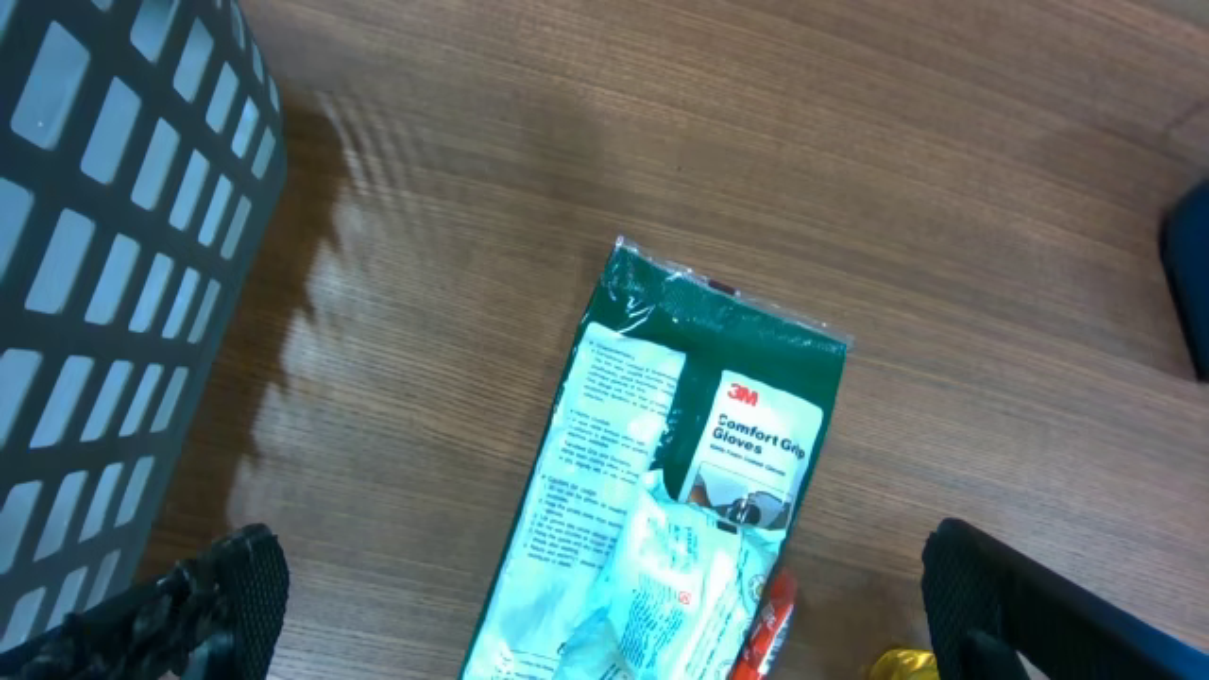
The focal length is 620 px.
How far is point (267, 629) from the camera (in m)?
0.088
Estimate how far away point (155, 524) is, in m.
0.276
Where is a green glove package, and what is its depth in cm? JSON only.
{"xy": [694, 399], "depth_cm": 30.1}
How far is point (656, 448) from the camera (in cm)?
29.6
